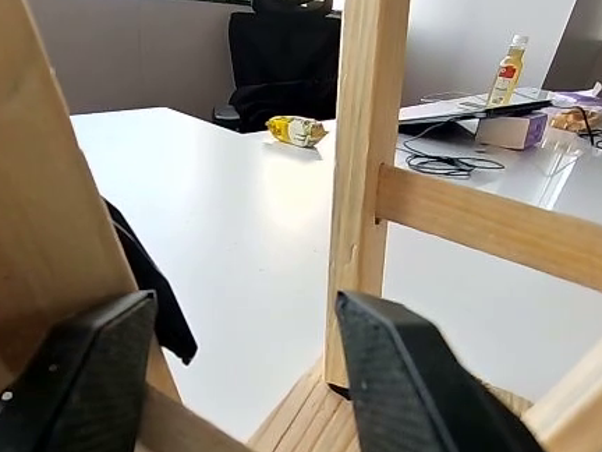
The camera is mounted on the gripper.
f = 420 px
When the spot at pixel [294, 363] and the spot at pixel [491, 211] are compared by camera distance, the farther is the spot at pixel [294, 363].
The direct distance between the spot at pixel [457, 223] and the spot at pixel [294, 363] works out to 0.134 meters.
The depth of the spot at pixel [261, 375] is 0.248 meters.
Of the two, the spot at pixel [42, 165] and the spot at pixel [333, 409], the farther is the spot at pixel [333, 409].
